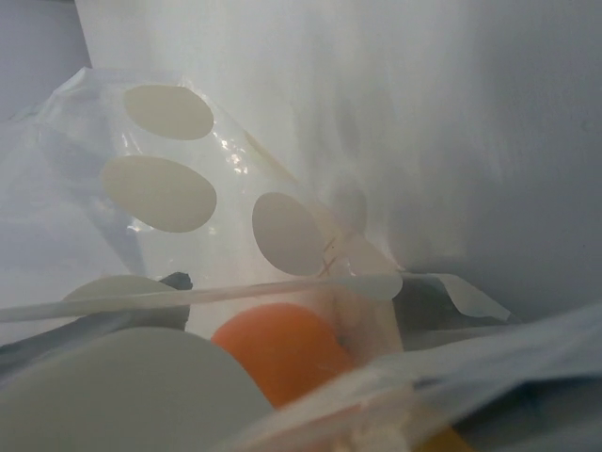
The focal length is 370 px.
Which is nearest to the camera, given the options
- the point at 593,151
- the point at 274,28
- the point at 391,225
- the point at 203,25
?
the point at 593,151

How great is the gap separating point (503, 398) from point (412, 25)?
0.112m

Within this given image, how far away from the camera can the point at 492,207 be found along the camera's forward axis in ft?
0.370

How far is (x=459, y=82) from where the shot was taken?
113 mm

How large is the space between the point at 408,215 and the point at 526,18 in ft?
0.226

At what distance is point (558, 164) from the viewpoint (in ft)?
0.316

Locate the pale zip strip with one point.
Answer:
[236, 293]

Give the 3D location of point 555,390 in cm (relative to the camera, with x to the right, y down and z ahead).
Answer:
(4.0, 2.5, 5.7)

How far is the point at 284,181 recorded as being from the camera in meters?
0.203

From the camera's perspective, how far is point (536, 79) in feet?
0.315

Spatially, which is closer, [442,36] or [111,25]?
[442,36]

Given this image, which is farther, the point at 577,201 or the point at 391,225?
the point at 391,225

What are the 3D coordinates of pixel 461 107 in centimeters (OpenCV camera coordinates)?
(5.0, -3.8, 11.4)

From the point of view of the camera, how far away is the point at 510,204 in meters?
0.108

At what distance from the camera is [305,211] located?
19.3 centimetres

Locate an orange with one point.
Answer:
(283, 351)

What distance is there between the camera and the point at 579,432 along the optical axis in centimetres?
5.7

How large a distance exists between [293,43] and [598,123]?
5.04 inches

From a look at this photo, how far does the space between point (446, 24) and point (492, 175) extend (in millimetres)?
49
